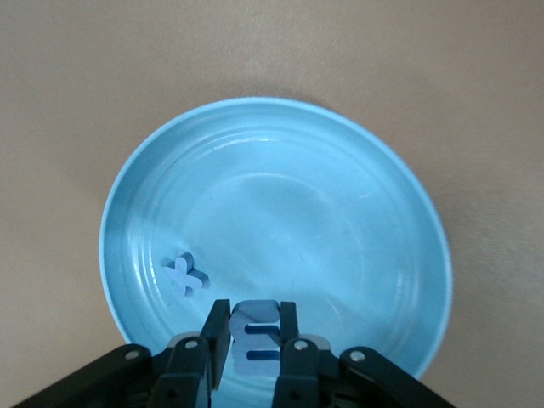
From the lens, the spot at pixel 405,169 is about 15.4 centimetres away.
From the lens, the spot at pixel 260,54 is about 18.2 centimetres away.
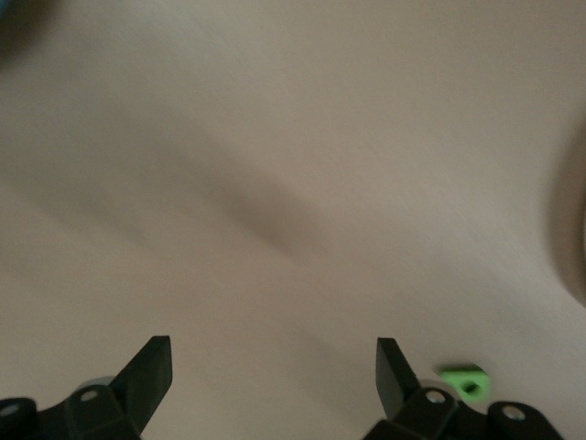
From the lens, the spot at pixel 297,37 is about 21.4 centimetres away.
From the lens, the spot at pixel 222,335 is about 26.5 centimetres away.
